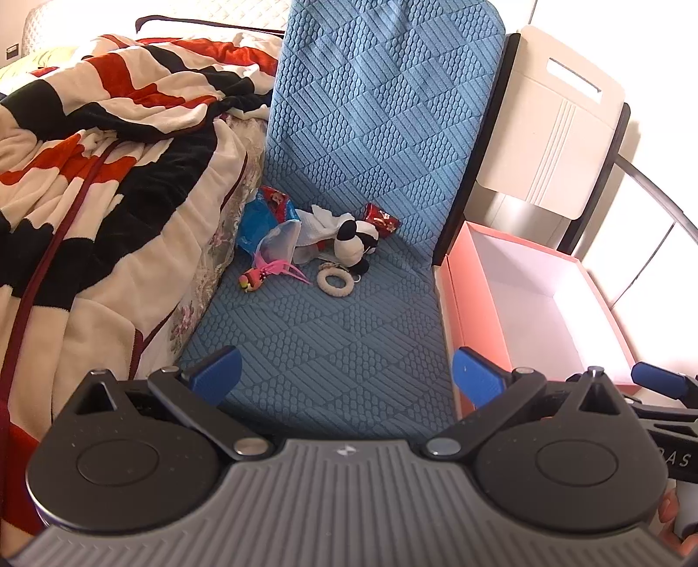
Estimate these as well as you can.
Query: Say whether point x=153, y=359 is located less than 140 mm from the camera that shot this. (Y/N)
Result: N
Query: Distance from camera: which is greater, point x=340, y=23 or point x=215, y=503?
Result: point x=340, y=23
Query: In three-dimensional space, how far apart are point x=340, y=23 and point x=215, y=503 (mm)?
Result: 581
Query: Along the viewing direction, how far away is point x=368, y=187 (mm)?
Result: 602
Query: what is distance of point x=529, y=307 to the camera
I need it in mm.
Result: 636
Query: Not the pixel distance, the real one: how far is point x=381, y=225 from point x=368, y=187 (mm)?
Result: 79
